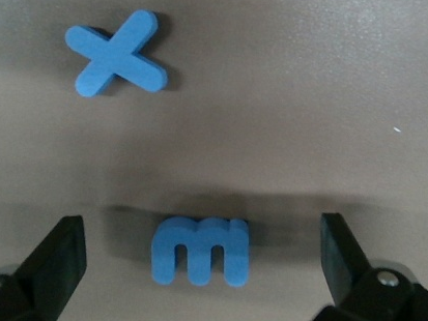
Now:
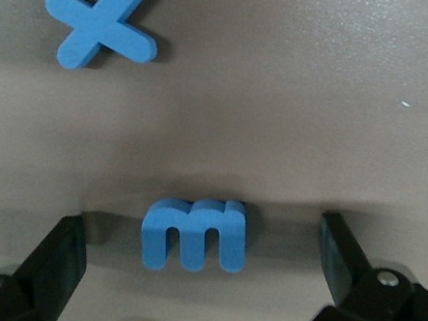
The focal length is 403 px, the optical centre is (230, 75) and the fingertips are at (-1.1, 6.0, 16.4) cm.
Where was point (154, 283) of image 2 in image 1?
[161, 292]
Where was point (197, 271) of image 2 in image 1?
[203, 285]
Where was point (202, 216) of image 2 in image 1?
[209, 234]
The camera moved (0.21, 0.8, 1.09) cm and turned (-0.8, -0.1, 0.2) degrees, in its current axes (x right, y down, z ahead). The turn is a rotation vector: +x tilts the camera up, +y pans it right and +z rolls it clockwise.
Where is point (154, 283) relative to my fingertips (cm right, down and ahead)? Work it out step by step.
Same point in image 1: (161, 292)
Lens distortion: small
With the camera's turn undone = (161, 292) rotated by (0.8, 0.1, -0.2) degrees = (163, 285)
Parallax in x = 163 − 154 = 9 px, too small to triangulate
Estimated depth ≈ 15.0 cm
Right of the camera = (x − centre x) × depth / focal length = (154 − 230) × 15.0 / 403 = -2.8 cm
Down from the camera = (y − centre y) × depth / focal length = (283 − 75) × 15.0 / 403 = 7.7 cm
From the fingertips = (right, down, depth) − fingertips = (-2.8, 7.7, 15.0) − (-1.1, 6.0, 16.4) = (-1.7, 1.7, -1.4) cm
Would the fingertips close on that exact spot? maybe
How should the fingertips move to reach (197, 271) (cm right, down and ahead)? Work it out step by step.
Same point in image 1: (203, 285)
Lens distortion: small
With the camera's turn undone = (203, 285) rotated by (0.8, 0.1, -0.2) degrees = (205, 278)
Parallax in x = 205 − 197 = 8 px, too small to triangulate
Estimated depth ≈ 14.9 cm
Right of the camera ≈ -1.2 cm
Down from the camera ≈ 7.4 cm
From the fingertips = (right, down, depth) − fingertips = (-1.2, 7.4, 14.9) − (-1.1, 6.0, 16.4) = (-0.1, 1.4, -1.5) cm
Would the fingertips close on that exact spot? maybe
